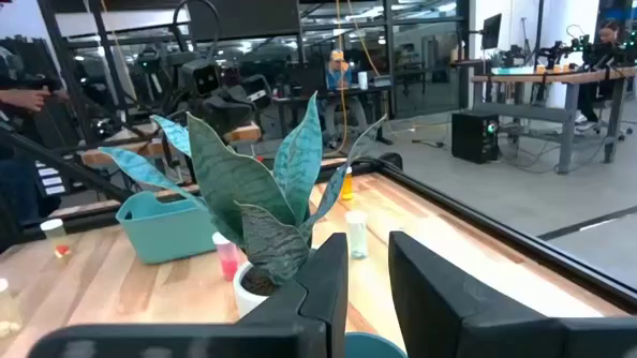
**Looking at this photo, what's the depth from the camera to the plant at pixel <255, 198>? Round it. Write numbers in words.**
twenty-four centimetres

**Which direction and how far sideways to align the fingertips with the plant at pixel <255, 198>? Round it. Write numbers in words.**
left seven centimetres

